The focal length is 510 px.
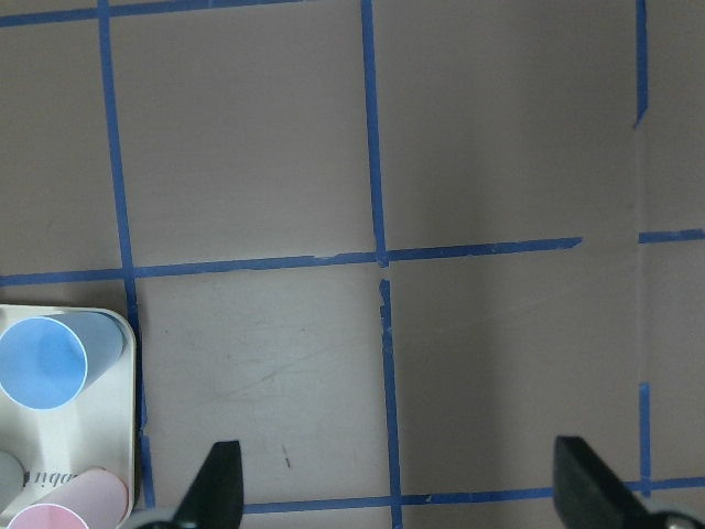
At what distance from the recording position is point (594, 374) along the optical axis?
0.480 m

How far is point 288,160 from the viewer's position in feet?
1.525

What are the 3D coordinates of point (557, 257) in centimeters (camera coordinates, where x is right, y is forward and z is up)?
(18.8, 47.4, 0.9)

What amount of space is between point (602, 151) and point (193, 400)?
0.442m

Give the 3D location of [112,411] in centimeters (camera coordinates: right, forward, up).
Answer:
(-22.2, 46.7, -13.3)

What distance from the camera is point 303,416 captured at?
475 millimetres

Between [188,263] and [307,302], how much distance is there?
4.49 inches

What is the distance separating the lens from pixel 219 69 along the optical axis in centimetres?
46.0

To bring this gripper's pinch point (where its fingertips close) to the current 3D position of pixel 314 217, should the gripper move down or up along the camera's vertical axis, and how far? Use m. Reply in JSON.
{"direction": "up", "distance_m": 0.102}

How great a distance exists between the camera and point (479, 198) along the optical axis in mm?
470

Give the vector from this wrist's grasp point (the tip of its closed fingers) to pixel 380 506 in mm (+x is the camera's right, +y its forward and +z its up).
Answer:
(11, 320, -168)

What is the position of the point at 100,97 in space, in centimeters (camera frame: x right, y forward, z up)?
(-22.9, 45.9, 15.2)

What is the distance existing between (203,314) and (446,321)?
0.737 feet

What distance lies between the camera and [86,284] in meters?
0.467

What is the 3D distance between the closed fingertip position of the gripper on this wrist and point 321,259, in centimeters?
31.9

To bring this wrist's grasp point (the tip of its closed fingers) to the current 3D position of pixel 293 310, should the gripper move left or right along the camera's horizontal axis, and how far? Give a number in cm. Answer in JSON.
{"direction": "left", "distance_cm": 7.0}

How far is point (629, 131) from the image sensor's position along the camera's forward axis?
1.544 ft

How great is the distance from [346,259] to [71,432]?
298 mm

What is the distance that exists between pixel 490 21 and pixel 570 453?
432mm

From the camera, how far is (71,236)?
46.4cm

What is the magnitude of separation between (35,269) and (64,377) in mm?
104

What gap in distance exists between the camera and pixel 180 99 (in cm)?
46.0
